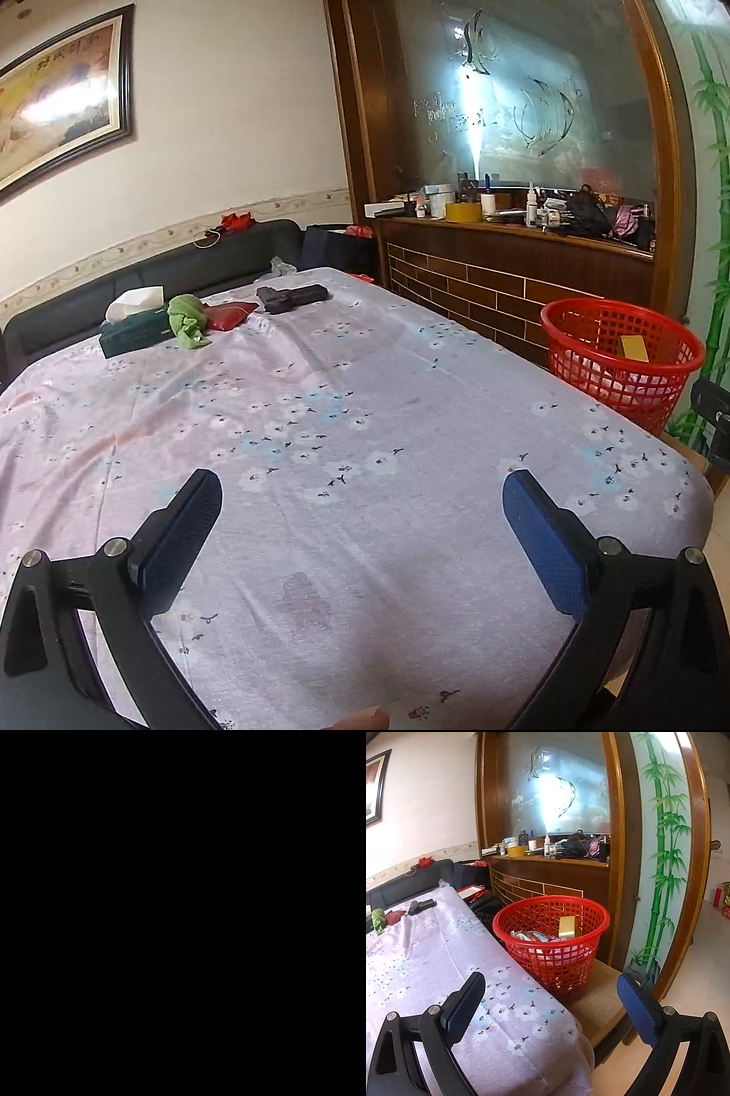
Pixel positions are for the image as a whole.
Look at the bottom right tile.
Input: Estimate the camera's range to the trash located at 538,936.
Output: I'd say 36.2 cm.
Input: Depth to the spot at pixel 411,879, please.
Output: The camera is 122.5 cm from the spot at pixel 411,879.
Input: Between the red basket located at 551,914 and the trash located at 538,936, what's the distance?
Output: It's about 7.3 cm.
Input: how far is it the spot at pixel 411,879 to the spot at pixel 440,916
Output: The distance is about 129.8 cm.
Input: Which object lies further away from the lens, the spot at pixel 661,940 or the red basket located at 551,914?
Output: The spot at pixel 661,940 is further.
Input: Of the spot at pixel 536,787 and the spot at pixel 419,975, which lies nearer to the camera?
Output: Closer: the spot at pixel 419,975
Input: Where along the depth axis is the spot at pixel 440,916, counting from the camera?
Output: I'd say 43.9 cm.
